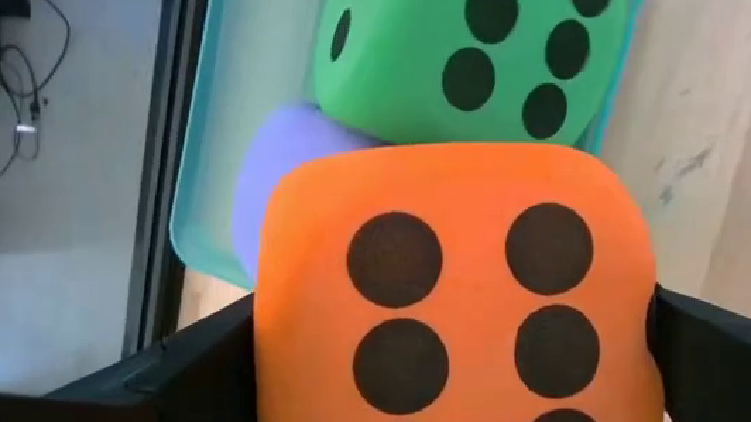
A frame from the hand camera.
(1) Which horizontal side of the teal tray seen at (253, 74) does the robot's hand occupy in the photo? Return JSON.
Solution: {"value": "right"}
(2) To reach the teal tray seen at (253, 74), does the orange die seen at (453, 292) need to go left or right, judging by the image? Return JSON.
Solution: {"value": "left"}
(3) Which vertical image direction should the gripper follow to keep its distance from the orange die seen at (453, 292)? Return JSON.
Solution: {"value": "down"}
